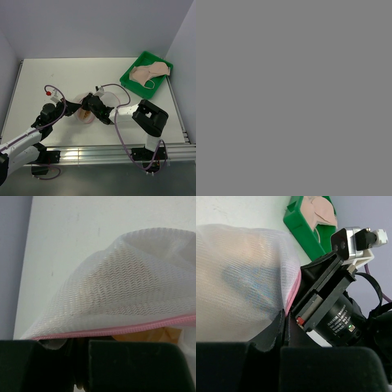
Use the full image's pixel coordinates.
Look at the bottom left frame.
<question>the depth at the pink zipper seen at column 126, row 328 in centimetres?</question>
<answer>7.9 cm</answer>
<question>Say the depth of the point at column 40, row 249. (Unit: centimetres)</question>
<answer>44.6 cm</answer>
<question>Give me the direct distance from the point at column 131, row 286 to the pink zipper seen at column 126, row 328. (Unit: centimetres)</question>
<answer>2.2 cm</answer>
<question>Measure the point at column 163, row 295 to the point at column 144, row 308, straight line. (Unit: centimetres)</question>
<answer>1.5 cm</answer>
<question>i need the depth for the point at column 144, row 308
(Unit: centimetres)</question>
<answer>8.5 cm</answer>
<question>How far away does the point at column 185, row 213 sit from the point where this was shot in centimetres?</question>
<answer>18.3 cm</answer>
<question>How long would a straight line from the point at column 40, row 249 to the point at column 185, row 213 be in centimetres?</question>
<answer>37.3 cm</answer>
